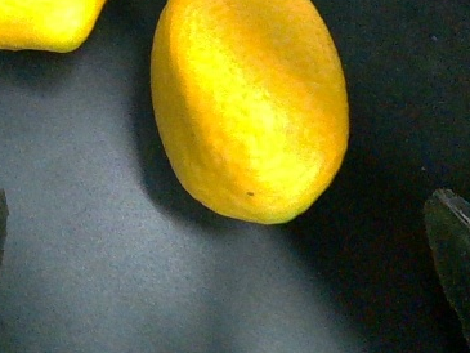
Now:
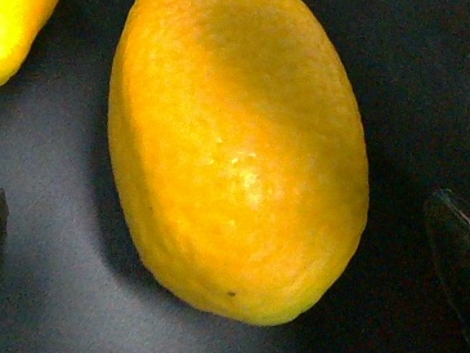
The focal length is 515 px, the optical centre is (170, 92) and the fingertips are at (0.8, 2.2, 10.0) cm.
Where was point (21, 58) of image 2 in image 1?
[90, 28]
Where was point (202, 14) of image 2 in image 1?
out of view
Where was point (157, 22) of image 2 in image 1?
[196, 2]
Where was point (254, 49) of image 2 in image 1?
[267, 22]
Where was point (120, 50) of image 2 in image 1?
[164, 23]
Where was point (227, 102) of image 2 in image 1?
[248, 58]
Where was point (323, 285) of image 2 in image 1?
[316, 190]
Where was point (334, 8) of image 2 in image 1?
out of view
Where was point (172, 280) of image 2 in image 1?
[205, 189]
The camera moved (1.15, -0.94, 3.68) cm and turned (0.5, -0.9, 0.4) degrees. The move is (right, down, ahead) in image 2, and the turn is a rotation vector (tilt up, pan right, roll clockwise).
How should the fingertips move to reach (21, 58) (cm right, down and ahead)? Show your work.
Match in image 1: (90, 28)
Lens distortion: small
Without the rotation = (90, 28) rotated by (-0.5, 0.9, -0.4) degrees = (98, 33)
Parallax in x = 98 - 21 = 77 px
Pixels from centre = 98 - 170 = -72 px
Depth = (focal length * move right - pixels from centre * move ahead) / parallax = (515 * 1.15 - (-72) * 3.68) / 77 = (592.25 - (-264.96)) / 77 = 857.21 / 77 = 11.1 cm
Right of the camera = (x - centre x) * depth / focal length = (21 - 170) * 11.1 / 515 = -3.2 cm
Down from the camera = (y - centre y) * depth / focal length = (58 - 92) * 11.1 / 515 = -0.7 cm
From the fingertips = (right, down, depth) - fingertips = (-3.2, -0.7, 11.1) - (0.8, 2.2, 10.0) = (-4.0, -2.9, 1.1) cm
Would closing now pinch that exact spot? no
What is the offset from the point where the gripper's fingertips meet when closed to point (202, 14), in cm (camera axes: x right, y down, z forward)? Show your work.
Match in image 1: out of view, so can't triangulate
Depth: about 10.2 cm
Right of the camera = (x - centre x) * depth / focal length = (202 - 170) * 10.2 / 515 = 0.6 cm
Down from the camera = (y - centre y) * depth / focal length = (14 - 92) * 10.2 / 515 = -1.5 cm
From the fingertips = (right, down, depth) - fingertips = (0.6, -1.5, 10.2) - (0.8, 2.2, 10.0) = (-0.2, -3.7, 0.2) cm
Would closing now pinch that exact spot? no
